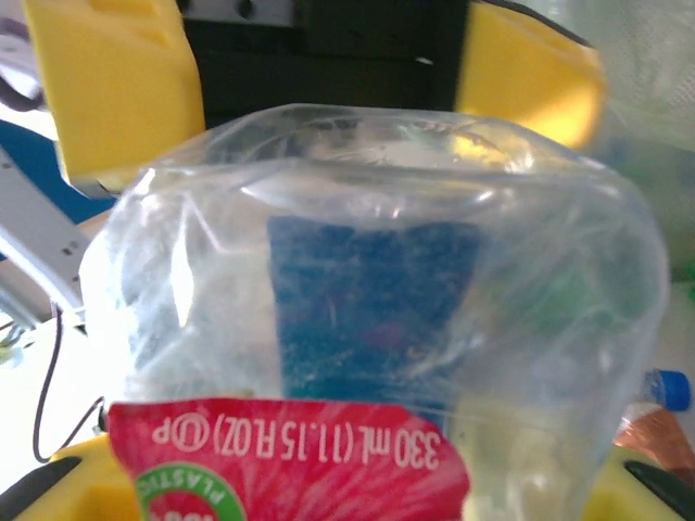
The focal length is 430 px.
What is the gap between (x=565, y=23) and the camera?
305 millimetres

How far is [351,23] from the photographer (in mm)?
144

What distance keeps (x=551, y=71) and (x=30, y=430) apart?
0.68 m

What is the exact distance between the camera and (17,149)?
54.3 centimetres

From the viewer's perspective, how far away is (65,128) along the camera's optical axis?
0.253 ft

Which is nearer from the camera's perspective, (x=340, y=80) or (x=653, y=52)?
(x=340, y=80)

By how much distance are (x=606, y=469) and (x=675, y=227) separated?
0.41 metres

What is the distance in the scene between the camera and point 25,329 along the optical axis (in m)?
0.73

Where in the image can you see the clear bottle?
(369,271)

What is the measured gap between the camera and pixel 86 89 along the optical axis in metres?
0.07

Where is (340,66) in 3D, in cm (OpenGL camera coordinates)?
(-0.2, 6.9, -15.0)

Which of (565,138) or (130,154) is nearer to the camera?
(130,154)

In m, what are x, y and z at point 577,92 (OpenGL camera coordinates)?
(0.063, 0.045, -0.114)

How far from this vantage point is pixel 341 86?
15.3 centimetres

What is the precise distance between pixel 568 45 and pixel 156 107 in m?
0.12

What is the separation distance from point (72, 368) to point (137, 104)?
686 mm

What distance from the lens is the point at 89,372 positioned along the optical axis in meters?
0.60

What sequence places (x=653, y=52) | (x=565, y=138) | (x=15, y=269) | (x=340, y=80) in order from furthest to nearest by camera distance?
(x=15, y=269)
(x=653, y=52)
(x=340, y=80)
(x=565, y=138)
